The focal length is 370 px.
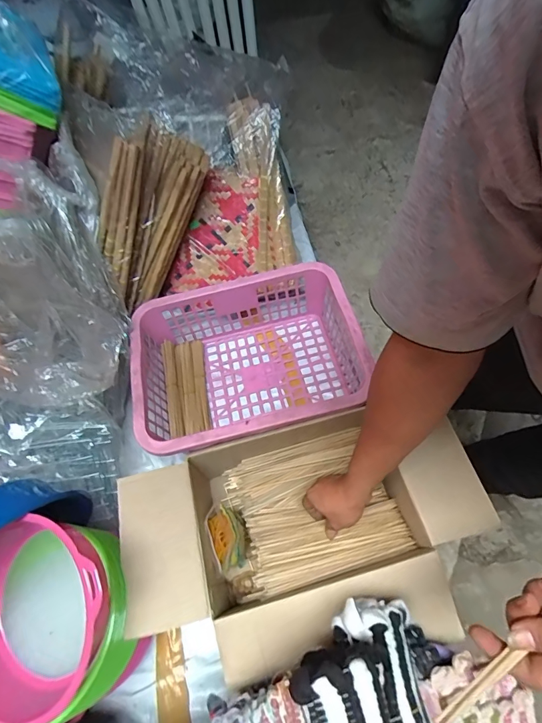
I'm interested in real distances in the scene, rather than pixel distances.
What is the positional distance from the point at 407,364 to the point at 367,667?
10.51 inches

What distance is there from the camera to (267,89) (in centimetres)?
79.6

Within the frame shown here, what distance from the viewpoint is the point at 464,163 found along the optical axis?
20.8 centimetres

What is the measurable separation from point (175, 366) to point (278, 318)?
9.72 inches

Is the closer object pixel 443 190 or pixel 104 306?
pixel 443 190

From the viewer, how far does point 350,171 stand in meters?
1.675

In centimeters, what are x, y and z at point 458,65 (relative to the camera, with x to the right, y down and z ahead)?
(9.7, -15.3, 19.2)

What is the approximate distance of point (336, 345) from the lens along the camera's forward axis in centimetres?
78.1

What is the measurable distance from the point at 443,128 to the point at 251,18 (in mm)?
1267

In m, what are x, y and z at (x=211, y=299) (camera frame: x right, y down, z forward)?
(-0.120, -0.125, 0.751)

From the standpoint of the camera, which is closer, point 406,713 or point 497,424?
point 406,713

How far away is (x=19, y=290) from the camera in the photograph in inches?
21.26

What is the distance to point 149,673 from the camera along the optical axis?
555mm

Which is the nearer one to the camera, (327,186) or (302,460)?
(302,460)

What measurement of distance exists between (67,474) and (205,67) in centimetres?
75.8

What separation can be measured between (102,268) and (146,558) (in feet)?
1.572

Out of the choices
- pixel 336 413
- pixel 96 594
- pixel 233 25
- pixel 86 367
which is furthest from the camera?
pixel 233 25

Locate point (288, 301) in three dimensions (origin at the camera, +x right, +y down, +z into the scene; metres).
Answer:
(0.039, -0.133, 0.826)

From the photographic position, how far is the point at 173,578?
1.600ft

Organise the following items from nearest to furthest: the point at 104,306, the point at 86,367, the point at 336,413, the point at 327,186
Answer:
the point at 86,367 < the point at 336,413 < the point at 104,306 < the point at 327,186

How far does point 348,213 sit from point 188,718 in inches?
61.83

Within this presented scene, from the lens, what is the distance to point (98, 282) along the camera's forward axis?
2.153ft

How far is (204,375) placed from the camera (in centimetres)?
79.3
